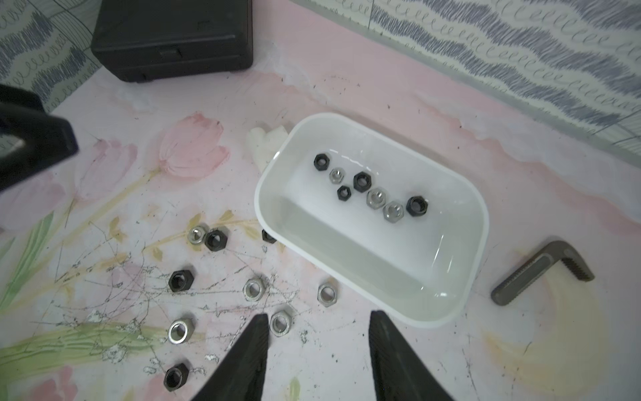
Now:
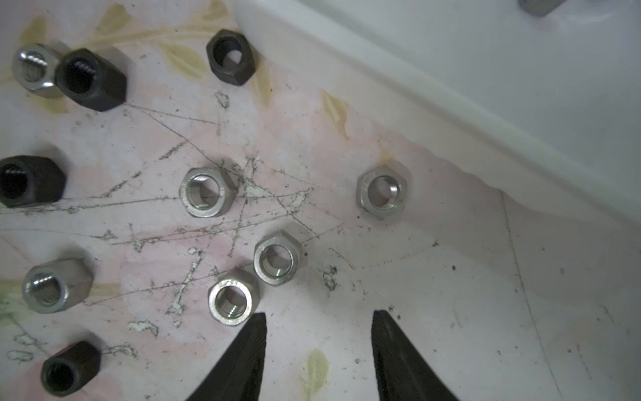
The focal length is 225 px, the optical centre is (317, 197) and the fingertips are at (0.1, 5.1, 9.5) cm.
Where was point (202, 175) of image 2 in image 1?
[252, 282]
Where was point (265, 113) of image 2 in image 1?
[281, 255]
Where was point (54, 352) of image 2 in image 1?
[167, 369]
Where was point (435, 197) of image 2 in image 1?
[353, 297]
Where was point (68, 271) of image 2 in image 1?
[187, 323]
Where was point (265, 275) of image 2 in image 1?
[274, 331]
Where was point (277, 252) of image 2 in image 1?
[280, 321]
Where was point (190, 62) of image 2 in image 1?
[253, 233]
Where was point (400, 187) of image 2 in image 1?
[335, 292]
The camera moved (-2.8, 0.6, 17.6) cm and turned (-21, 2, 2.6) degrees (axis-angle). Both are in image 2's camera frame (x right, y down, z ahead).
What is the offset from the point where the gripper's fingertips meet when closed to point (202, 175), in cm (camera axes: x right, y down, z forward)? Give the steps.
Match in image 1: (252, 282)
Lens distortion: small
With the camera's turn undone = (252, 282) rotated by (21, -2, -2.6) degrees = (250, 199)
Disparity in x = 250 - 202 = 48 px
Pixels from centre = 250 - 317 = -67 px
Depth = (focal length × move right - pixels from centre × move ahead) / disparity = (225 × (-2.8) - (-67) × 17.6) / 48 = (-630 - (-1179.2)) / 48 = 549.2 / 48 = 11.4 cm
Right of the camera = (x - centre x) × depth / focal length = (202 - 317) × 11.4 / 225 = -5.8 cm
Down from the camera = (y - centre y) × depth / focal length = (175 - 197) × 11.4 / 225 = -1.1 cm
From the fingertips = (right, down, depth) - fingertips = (-5.8, -1.1, 11.4) - (0.1, 5.1, 9.5) = (-5.9, -6.2, 1.9) cm
Would the fingertips close on that exact spot? no
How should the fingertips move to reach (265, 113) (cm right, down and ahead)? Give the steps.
Match in image 1: (281, 255)
Lens distortion: small, but non-square pixels can throw off triangulation
Depth ≈ 12.4 cm
Right of the camera ≈ -2.9 cm
Down from the camera ≈ -4.3 cm
From the fingertips = (right, down, depth) - fingertips = (-2.9, -4.3, 12.4) - (0.1, 5.1, 9.5) = (-3.0, -9.4, 2.9) cm
Would the fingertips close on that exact spot? no
